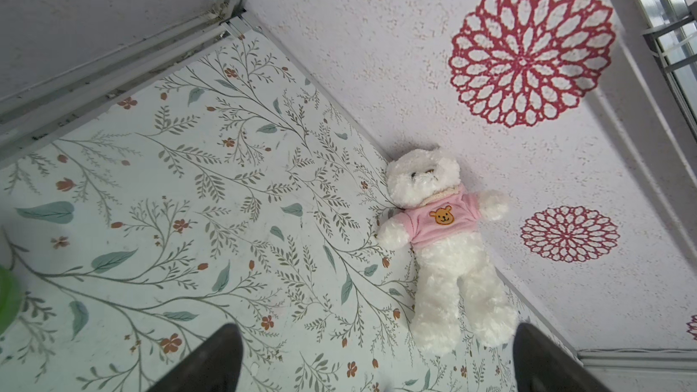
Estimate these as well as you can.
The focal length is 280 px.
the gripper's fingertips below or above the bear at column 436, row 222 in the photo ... Below
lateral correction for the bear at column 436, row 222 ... Right
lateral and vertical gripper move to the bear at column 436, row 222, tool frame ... Right: 8.8 centimeters; down: 18.1 centimeters
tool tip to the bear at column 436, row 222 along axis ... 31.5 centimeters
